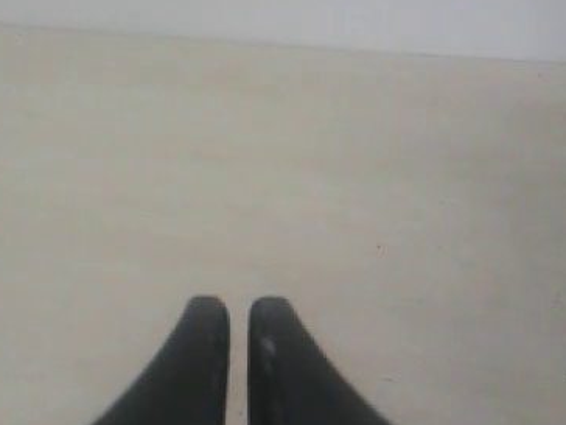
Judge whether the spot at [19, 248] lies more than 610 mm away from the camera. Write 1 for yes and 0 for no.
0

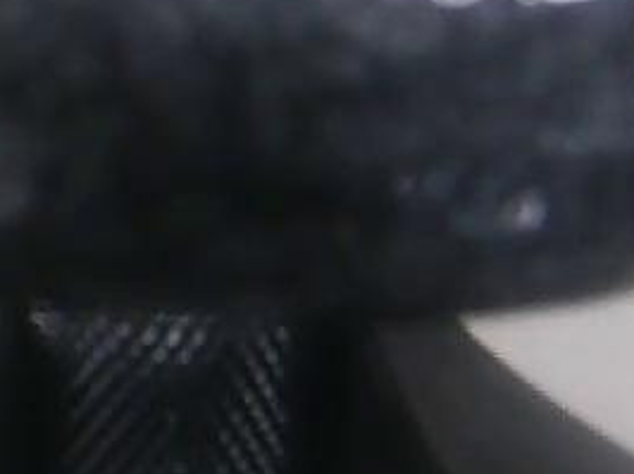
Judge whether the spot at [630, 346] lies more than 300 mm away from the camera. Write 1 for yes and 0 for no.
0

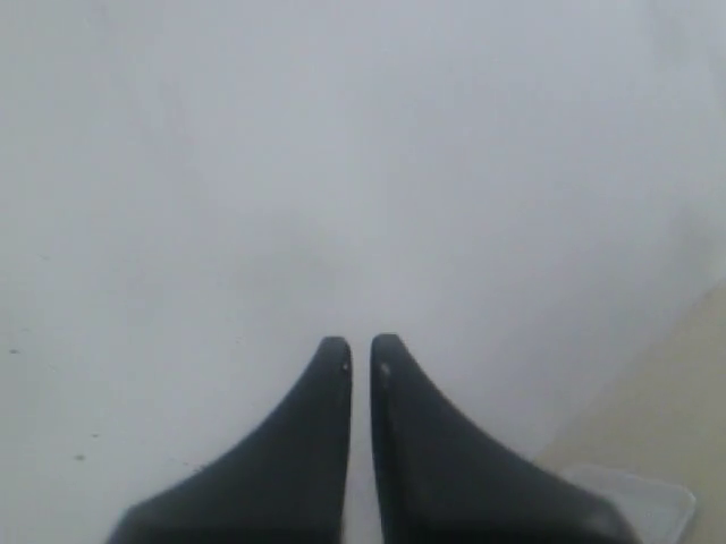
Judge whether the spot at [128, 116] lies more than 1000 mm away from the camera. Write 1 for yes and 0 for no.
0

